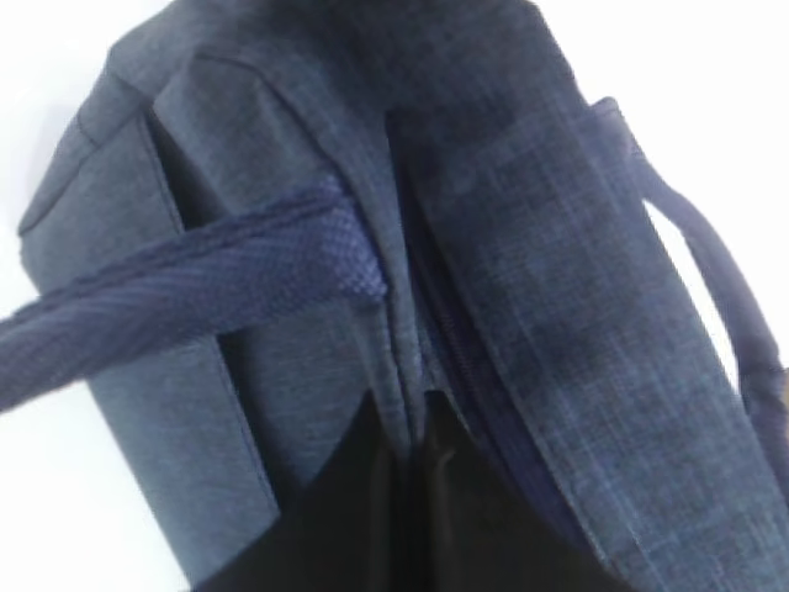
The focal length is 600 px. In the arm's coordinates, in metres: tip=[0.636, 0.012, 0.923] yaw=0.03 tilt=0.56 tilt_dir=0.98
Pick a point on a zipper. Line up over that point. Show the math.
Zipper: at (450, 358)
Going straight down, the gripper lands at: (278, 381)
Offset right in the image ≈ 0.015 m
Offset up in the image ≈ 0.019 m
Image right, in the arm's axes = (cos(yaw), sin(yaw)) = (cos(0.03), sin(0.03)) = (1.000, 0.030)
Image up, in the arm's axes = (-sin(yaw), cos(yaw)) = (-0.030, 1.000)
Move = offset right × image right + offset up × image up = 0.015 × (1.000, 0.030) + 0.019 × (-0.030, 1.000) = (0.014, 0.019) m
Target = tip + move = (0.636, 0.012) + (0.014, 0.019) = (0.650, 0.031) m
Distance to move = √(0.014² + 0.019²) = 0.024 m
Lined up before moving (within 0.02 m)? 0.024 ≥ 0.02, so no
